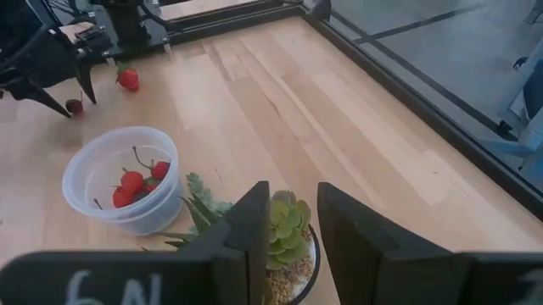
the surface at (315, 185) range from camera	35.1 centimeters.
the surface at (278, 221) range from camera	23.6 centimeters.
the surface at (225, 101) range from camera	45.3 centimeters.
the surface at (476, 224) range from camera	31.6 centimeters.
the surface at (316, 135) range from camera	40.6 centimeters.
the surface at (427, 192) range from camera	34.3 centimeters.
